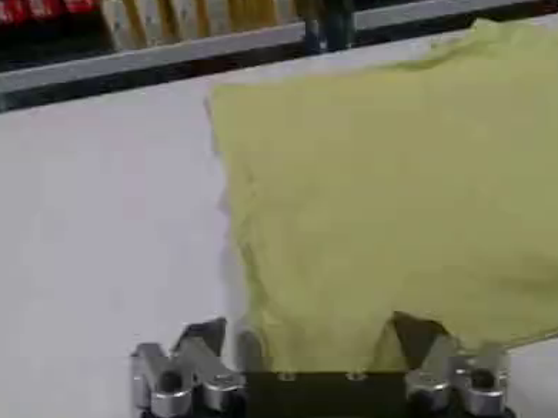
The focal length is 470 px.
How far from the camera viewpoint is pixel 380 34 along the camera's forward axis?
1.302 m

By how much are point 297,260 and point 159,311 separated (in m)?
0.084

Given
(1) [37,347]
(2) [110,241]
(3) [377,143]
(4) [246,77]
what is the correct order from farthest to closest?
1. (4) [246,77]
2. (3) [377,143]
3. (2) [110,241]
4. (1) [37,347]

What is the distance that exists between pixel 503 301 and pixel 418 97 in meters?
0.268

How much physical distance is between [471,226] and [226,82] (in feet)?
1.280

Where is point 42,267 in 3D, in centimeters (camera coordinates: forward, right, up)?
(30.8, -15.5, -3.8)

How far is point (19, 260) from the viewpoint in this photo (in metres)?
0.317

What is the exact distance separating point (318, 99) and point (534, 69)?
0.224m

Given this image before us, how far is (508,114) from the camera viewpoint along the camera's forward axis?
40.3cm

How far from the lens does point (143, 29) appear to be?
1.047 meters

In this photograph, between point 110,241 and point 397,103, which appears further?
point 397,103

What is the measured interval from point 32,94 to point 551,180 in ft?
4.083

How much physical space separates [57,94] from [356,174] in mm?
1121

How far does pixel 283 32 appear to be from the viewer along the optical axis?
42.27 inches

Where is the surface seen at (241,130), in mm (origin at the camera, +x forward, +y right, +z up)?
(435, -34, 72)

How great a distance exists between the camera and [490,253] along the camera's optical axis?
0.865ft

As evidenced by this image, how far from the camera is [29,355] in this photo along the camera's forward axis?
0.244 metres

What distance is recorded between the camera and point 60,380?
0.749 ft

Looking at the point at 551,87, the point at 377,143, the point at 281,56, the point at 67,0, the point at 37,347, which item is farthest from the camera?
the point at 281,56

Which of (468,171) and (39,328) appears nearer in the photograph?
(39,328)

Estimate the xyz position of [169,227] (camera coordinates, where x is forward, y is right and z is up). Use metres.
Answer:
(0.329, -0.076, -0.013)

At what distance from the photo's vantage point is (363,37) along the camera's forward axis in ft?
4.232
